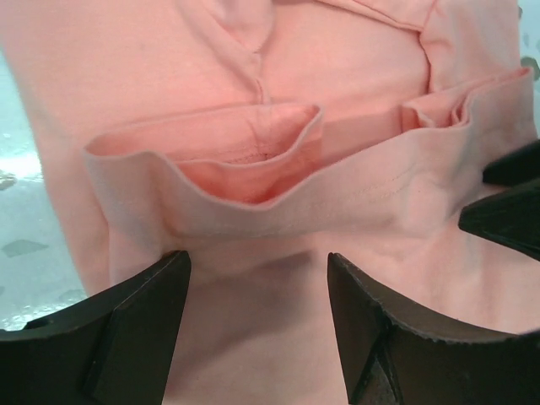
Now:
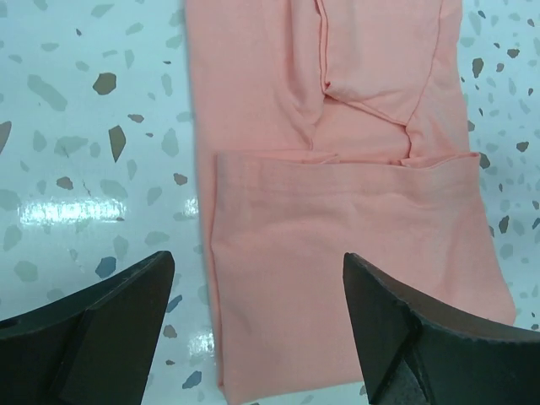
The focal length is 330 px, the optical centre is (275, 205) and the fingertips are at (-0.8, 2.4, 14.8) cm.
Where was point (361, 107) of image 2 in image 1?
[343, 4]
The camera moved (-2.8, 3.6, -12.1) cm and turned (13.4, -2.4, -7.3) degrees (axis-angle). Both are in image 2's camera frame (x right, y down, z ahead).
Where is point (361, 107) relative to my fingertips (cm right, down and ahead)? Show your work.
In image 1: (343, 4)
Lens distortion: small
With the camera's turn undone = (343, 4) rotated by (-13.4, 2.4, 7.3) degrees = (368, 106)
Disparity in x = 368 - 361 = 7 px, too small to triangulate
Estimated depth ≈ 30.2 cm
Right of the camera = (x - centre x) × depth / focal length = (361 - 275) × 30.2 / 330 = 7.9 cm
Down from the camera = (y - centre y) × depth / focal length = (107 - 205) × 30.2 / 330 = -9.0 cm
Offset = (right, down, depth) - fingertips = (7.9, -9.0, 30.2) - (-0.8, 2.4, 14.8) = (8.7, -11.4, 15.4) cm
Between the fingers? no
